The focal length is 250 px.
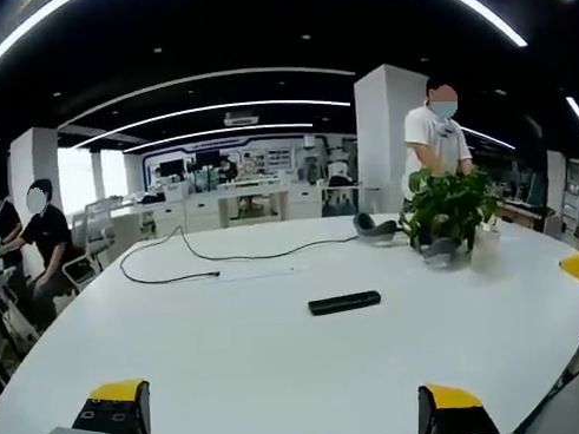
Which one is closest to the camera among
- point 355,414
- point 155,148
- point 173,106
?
point 355,414

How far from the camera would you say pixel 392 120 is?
2660 millimetres

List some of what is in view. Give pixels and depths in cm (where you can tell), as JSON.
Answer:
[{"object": "black cable", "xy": [193, 252]}, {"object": "potted plant", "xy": [447, 209], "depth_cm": 65.5}, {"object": "slim black remote control", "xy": [344, 302], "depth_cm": 46.2}, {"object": "large white table", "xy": [251, 360], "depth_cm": 32.5}]

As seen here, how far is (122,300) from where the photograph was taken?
0.514 m

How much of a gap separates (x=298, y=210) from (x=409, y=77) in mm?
2283

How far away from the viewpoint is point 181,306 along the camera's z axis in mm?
489

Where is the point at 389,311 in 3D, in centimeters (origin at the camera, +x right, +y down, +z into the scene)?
(19.4, 17.6, 42.4)

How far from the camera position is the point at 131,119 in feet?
11.538

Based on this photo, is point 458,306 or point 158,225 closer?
point 458,306

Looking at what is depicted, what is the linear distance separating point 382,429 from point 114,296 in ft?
2.252

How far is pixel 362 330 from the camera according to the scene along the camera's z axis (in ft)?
1.242

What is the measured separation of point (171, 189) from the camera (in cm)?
266.9

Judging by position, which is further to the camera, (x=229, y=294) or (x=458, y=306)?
(x=229, y=294)

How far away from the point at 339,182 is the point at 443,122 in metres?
1.720

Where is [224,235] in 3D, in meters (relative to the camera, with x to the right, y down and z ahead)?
(-0.280, 0.075, 1.051)

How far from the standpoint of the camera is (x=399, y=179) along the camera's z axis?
278.1 centimetres

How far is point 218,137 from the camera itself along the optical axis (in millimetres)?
4798

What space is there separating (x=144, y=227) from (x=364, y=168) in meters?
3.038
